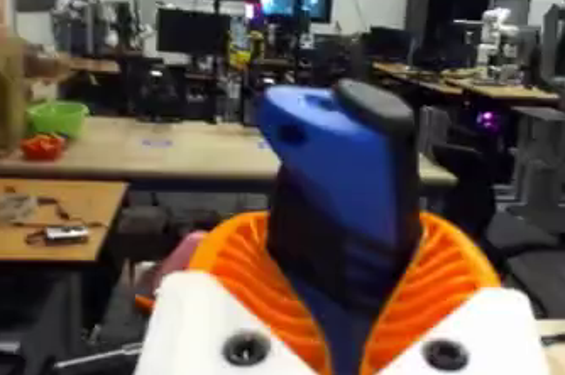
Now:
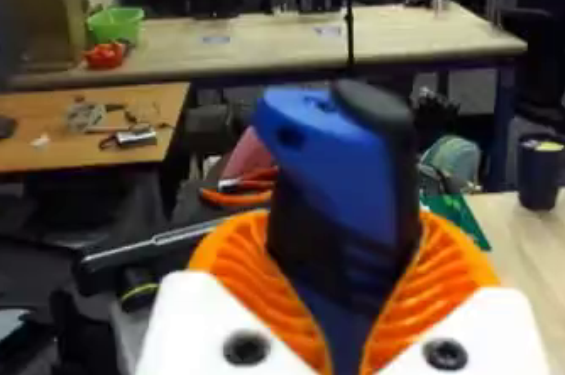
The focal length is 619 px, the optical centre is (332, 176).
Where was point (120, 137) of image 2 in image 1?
[50, 233]
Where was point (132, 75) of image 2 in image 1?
[68, 169]
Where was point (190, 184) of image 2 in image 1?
[121, 289]
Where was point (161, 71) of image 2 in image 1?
[98, 169]
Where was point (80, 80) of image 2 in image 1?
[13, 169]
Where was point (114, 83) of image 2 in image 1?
[48, 176]
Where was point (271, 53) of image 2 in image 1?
[213, 162]
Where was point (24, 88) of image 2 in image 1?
out of view
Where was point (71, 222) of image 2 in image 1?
out of view
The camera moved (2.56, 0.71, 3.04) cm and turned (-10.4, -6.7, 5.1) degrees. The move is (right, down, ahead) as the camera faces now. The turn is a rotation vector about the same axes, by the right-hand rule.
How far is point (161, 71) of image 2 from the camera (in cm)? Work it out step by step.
Match in image 1: (98, 169)
Lens distortion: small
Corrected for the turn = (98, 169) rotated by (10.4, 6.7, -5.1) degrees = (170, 75)
Parallax in x = 170 - 161 = 9 px, too small to triangulate
Depth ~ 208.7 cm
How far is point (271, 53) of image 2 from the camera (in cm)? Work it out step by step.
Match in image 1: (213, 162)
Lens distortion: small
Corrected for the turn = (213, 162) rotated by (10.4, 6.7, -5.1) degrees = (279, 57)
Parallax in x = 279 - 271 = 8 px, too small to triangulate
Depth ~ 224.6 cm
